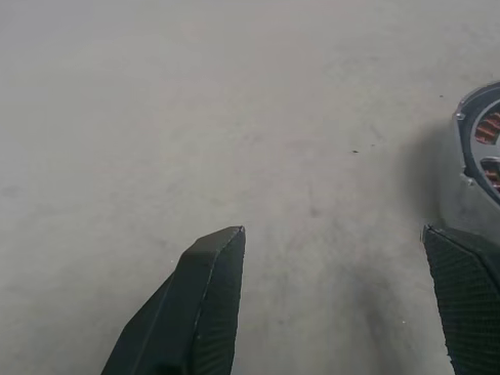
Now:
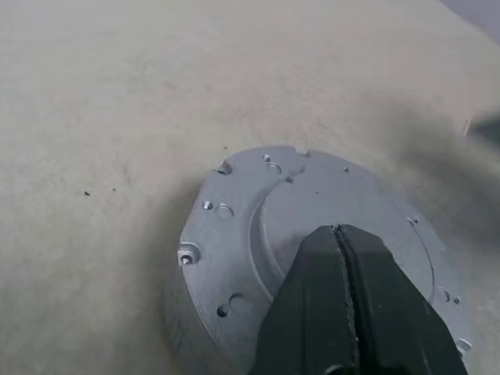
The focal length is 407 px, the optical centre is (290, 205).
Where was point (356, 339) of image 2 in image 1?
on the gripper
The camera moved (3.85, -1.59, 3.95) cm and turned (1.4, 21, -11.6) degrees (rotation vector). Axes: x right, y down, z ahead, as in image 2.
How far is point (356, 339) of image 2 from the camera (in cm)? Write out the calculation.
In image 1: it moves with the camera, so can't triangulate
Estimated depth ≈ 6.2 cm
